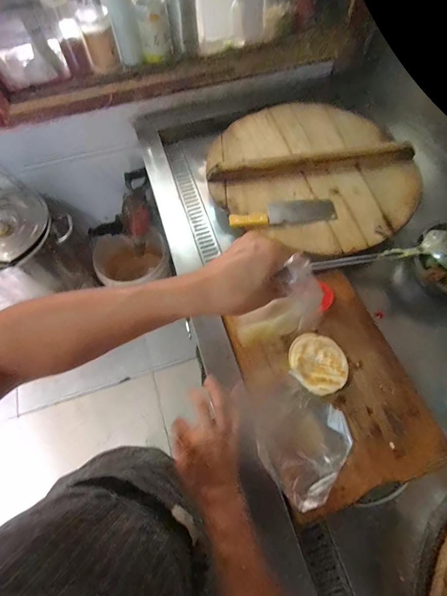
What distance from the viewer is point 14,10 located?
87.9cm

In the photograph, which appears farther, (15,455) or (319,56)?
(15,455)

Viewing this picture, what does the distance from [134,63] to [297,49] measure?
20.86 inches

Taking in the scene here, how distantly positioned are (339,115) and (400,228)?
0.459m

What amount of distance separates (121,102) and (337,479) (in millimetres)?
1146

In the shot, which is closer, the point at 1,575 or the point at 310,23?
the point at 1,575

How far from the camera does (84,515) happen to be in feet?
1.064

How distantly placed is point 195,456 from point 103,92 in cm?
103.5

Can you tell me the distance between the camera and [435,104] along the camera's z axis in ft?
2.981

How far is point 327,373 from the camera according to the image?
2.027ft

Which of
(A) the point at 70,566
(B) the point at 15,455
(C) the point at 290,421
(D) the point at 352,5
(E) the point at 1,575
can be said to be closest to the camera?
(E) the point at 1,575

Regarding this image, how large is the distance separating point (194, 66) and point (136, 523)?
1.137 m

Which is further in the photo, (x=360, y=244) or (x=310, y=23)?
(x=310, y=23)

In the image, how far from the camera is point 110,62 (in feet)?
2.960

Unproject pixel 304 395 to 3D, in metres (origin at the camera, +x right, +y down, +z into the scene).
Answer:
(0.164, 0.197, 0.636)

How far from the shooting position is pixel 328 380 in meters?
0.612

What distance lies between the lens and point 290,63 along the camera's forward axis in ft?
3.438

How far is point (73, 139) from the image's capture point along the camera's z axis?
3.343ft

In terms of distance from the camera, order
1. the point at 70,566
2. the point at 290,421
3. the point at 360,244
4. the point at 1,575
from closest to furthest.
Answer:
the point at 1,575 < the point at 70,566 < the point at 290,421 < the point at 360,244

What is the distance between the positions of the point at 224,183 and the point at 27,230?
65.7 cm

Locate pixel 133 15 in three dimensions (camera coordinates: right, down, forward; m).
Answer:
(-0.241, -0.753, 0.836)

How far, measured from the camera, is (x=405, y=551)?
1.842 feet

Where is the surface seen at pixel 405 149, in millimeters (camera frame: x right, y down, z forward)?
(508, -413, 874)
